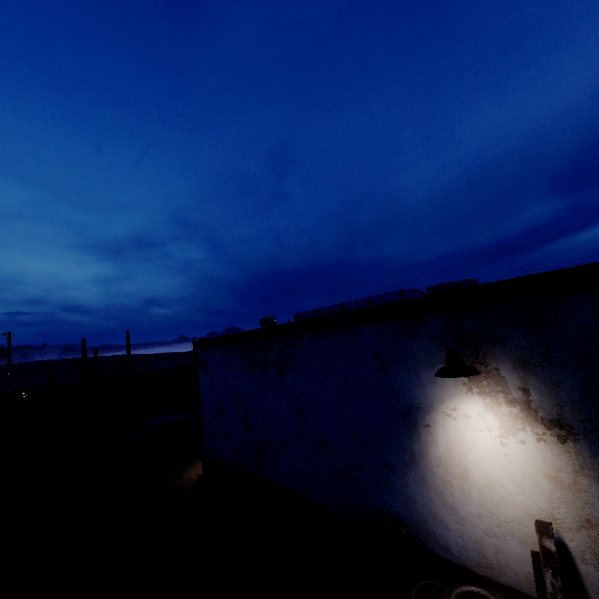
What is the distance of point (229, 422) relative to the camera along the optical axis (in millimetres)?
8055

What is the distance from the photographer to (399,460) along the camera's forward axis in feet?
14.5

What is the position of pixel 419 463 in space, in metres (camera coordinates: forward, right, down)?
(4.18, 1.68, 2.29)

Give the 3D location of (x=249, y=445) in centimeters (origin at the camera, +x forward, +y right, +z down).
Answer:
(736, -123, 360)

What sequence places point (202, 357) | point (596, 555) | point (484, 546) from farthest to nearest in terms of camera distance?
point (202, 357), point (484, 546), point (596, 555)

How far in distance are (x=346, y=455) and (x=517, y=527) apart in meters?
2.41

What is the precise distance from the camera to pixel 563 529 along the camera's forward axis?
306 centimetres

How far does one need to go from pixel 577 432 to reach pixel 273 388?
4.98m

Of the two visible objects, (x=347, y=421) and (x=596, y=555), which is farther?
(x=347, y=421)

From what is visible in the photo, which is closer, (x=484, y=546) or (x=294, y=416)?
(x=484, y=546)

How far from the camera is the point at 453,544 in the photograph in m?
3.86

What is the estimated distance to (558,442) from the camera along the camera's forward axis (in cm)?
309

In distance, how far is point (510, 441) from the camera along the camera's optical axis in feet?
11.1

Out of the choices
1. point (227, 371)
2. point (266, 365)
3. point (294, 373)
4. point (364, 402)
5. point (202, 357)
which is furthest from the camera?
point (202, 357)

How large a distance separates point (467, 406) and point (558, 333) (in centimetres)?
130

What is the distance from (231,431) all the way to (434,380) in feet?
19.4

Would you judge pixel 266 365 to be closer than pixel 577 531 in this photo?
No

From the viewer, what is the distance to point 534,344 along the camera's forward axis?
322 cm

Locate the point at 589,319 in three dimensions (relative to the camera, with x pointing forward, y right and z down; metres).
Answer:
(2.91, 2.81, 0.20)

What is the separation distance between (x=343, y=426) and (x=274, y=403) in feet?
6.38

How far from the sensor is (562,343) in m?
3.05

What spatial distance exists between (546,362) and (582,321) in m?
0.53

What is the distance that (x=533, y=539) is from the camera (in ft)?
10.7
